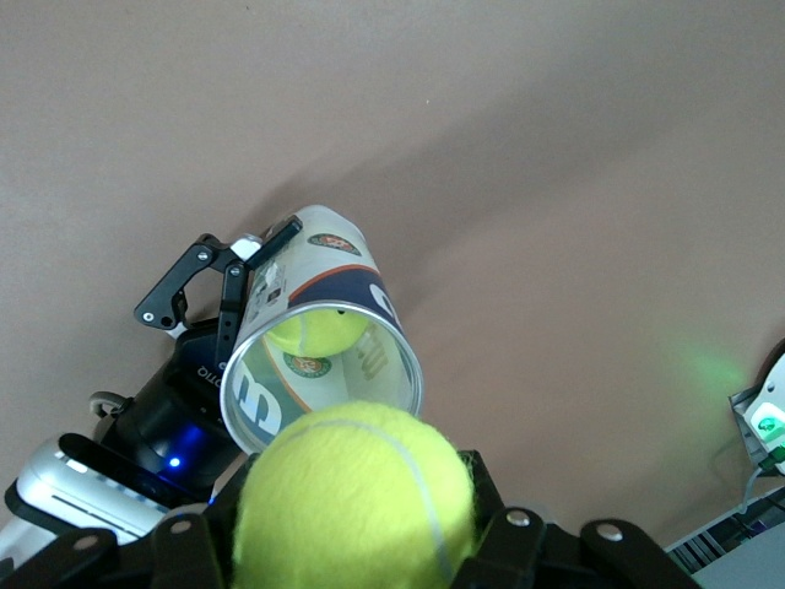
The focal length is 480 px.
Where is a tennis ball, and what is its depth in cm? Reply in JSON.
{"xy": [356, 498], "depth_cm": 10.4}
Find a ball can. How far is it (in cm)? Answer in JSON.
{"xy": [321, 350], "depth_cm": 26.7}
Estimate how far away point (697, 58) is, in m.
0.369
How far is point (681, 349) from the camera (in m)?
0.496
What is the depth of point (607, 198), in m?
0.404
